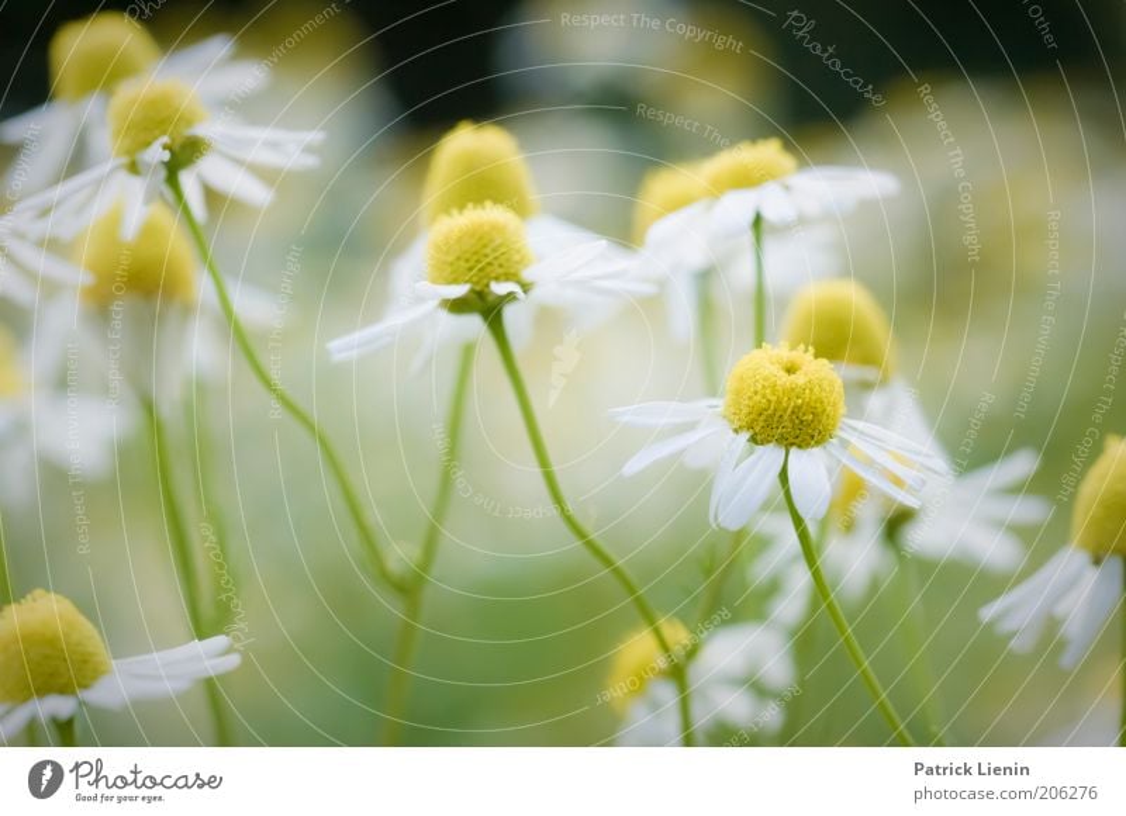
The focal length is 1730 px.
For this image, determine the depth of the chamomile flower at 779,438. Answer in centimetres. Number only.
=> 11.3
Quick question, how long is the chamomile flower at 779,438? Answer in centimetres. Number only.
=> 2.1
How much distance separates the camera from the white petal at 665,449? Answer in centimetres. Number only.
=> 11.8
